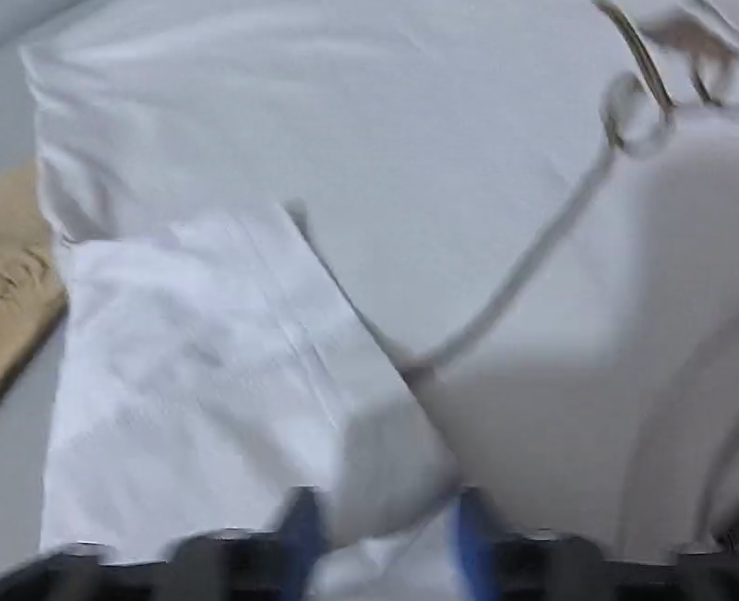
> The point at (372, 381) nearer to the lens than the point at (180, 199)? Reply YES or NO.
YES
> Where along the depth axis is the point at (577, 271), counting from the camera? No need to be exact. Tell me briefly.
20 cm.
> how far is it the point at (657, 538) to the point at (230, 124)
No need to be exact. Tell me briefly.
About 27 cm.
